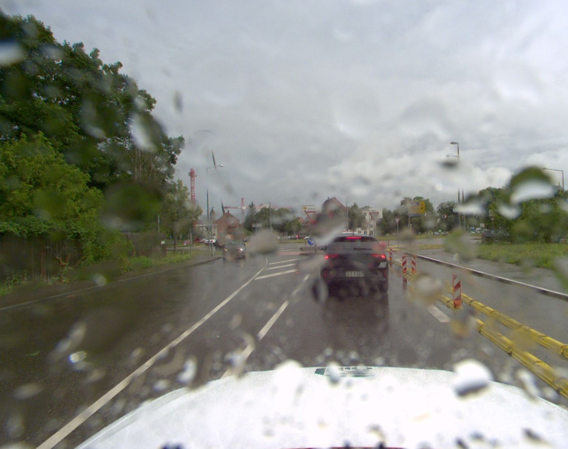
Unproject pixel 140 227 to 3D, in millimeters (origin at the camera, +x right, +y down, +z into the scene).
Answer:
(-8743, 205, 23837)

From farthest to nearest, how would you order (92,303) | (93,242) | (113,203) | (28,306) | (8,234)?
(113,203) > (93,242) > (92,303) > (8,234) > (28,306)

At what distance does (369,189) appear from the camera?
26.7 meters

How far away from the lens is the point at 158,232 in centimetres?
2630

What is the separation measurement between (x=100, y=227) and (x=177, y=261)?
8.20 meters

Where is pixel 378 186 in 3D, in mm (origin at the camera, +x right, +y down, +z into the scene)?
(7452, -2873, 26334)

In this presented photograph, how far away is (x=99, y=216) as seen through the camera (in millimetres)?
19779

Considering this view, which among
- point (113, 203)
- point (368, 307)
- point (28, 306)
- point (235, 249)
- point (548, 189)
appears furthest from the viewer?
point (548, 189)

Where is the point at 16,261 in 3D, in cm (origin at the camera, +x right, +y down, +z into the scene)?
(-870, 125, 1329)

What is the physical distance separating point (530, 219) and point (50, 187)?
33070 millimetres

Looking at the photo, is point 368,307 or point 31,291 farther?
point 31,291

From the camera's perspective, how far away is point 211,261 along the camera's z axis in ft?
89.4

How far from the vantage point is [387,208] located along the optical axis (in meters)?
30.7

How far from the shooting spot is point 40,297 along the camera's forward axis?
1118 cm

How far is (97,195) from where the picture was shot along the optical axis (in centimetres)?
2073

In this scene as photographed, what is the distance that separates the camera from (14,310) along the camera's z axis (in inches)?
391

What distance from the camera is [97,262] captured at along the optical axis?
17757 millimetres

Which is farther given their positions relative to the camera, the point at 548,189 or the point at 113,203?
the point at 548,189

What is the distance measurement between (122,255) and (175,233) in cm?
2720

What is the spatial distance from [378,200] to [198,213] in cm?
2379

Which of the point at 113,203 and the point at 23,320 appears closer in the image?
the point at 23,320

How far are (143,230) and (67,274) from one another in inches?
323

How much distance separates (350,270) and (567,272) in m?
7.68
